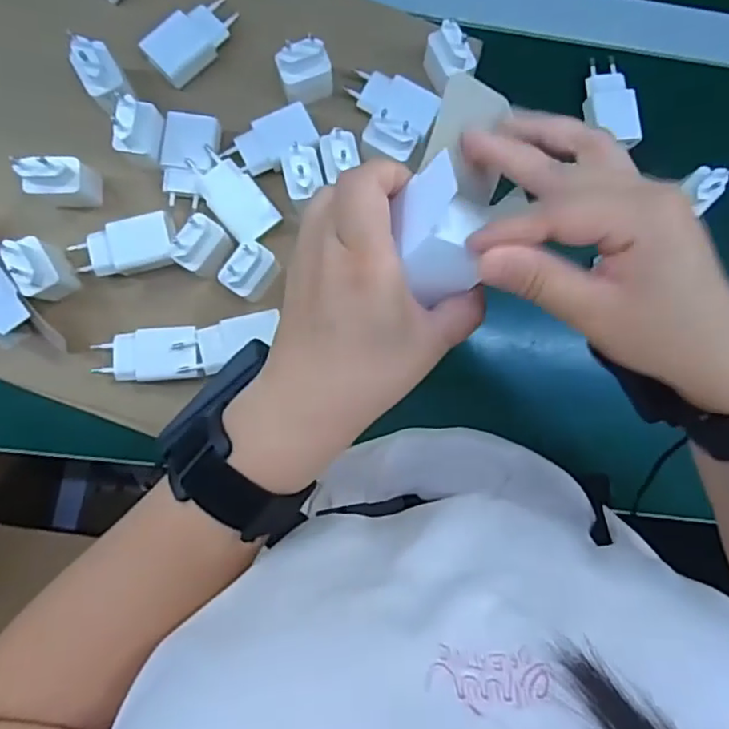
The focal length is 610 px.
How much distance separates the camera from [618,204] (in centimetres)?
21.2

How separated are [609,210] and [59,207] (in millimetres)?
452

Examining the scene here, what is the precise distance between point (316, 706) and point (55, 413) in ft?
1.323

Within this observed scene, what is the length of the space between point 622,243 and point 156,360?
356 mm

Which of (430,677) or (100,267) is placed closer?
(430,677)

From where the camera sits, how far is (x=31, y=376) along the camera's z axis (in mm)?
501

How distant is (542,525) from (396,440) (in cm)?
13.2

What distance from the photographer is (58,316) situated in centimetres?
48.2

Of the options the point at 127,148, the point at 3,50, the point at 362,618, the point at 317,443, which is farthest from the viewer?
the point at 3,50

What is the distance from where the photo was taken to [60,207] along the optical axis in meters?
0.507

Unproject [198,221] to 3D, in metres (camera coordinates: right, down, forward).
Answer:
(-0.116, -0.103, 0.434)

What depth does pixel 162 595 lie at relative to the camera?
26.9 centimetres

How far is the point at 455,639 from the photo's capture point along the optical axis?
0.683ft

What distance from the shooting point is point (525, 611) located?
218 mm

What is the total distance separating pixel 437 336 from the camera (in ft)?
0.862

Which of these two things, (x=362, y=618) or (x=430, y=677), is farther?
(x=362, y=618)

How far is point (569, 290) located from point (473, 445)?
0.573ft

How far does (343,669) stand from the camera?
19.4cm

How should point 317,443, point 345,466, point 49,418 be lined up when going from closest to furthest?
point 317,443 < point 345,466 < point 49,418

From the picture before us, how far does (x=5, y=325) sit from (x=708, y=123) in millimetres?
678

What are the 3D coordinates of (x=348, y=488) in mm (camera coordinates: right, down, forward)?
(-7, 69, 362)

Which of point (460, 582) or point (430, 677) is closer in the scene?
point (430, 677)

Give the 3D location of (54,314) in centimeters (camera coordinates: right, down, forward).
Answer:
(-23.4, -4.1, 48.1)
